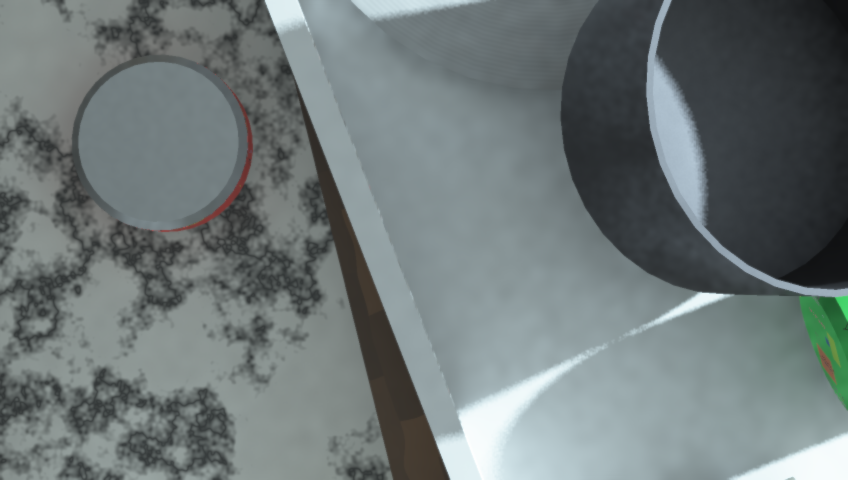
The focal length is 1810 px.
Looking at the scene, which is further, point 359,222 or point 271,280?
point 271,280

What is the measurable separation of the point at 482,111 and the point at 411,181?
0.050 meters

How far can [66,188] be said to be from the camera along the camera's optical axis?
901 mm

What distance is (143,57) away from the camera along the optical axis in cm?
87.1

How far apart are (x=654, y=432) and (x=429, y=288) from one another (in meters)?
0.132

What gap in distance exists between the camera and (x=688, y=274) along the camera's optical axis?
2.624 feet

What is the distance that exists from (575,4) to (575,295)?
0.472 feet

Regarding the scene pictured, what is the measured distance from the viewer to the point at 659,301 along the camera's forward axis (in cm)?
89.7

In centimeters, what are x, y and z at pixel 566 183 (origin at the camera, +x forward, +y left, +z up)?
(89.8, -7.1, 2.8)

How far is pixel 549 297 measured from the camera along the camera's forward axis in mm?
897

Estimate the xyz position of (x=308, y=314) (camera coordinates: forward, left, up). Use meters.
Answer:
(0.900, 0.058, -0.037)

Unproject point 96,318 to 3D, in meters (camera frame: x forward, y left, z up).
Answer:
(0.900, 0.163, -0.039)

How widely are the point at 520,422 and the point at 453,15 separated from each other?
0.204m

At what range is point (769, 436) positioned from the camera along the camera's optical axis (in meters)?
0.895

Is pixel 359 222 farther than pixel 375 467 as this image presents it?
No

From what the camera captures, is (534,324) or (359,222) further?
(534,324)

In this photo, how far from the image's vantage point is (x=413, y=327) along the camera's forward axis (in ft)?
2.704

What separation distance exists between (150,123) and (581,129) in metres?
0.211

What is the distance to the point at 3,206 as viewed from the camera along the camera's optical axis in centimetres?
90.1

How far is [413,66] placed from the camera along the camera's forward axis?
2.949 feet

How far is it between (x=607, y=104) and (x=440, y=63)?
0.429 ft
